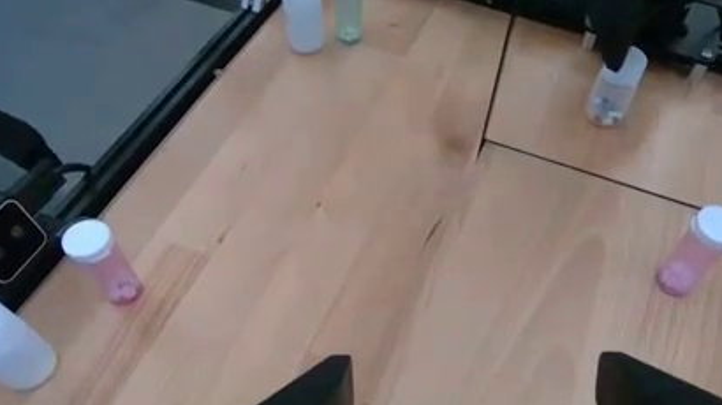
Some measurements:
**Suppose a sheet of paper hides the photo's left half. Would most of the pink bottle @ (717, 233) be hidden? Answer in JSON.**
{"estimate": "no"}

**Suppose the picture is rotated 360 degrees. Which side of the gripper would the pink bottle @ (717, 233) then be on, left or right? Answer in JSON.**
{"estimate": "right"}

